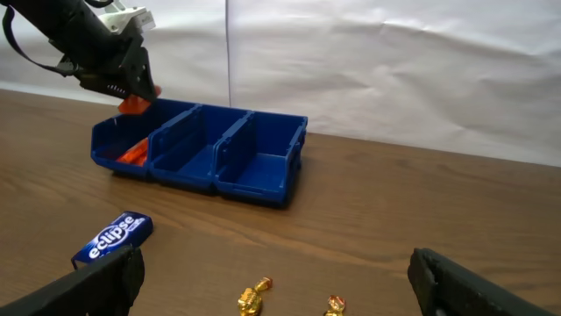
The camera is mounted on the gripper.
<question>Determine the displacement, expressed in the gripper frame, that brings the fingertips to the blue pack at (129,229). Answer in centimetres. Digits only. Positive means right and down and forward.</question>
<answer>[-16.6, 13.9, 16.2]</answer>
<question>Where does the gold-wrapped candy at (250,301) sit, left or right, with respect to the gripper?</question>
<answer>left</answer>
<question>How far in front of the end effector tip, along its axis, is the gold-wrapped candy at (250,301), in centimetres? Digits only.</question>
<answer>9.7</answer>
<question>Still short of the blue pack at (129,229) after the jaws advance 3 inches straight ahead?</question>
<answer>Yes.</answer>
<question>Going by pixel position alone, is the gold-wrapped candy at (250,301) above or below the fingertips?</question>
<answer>Below.</answer>
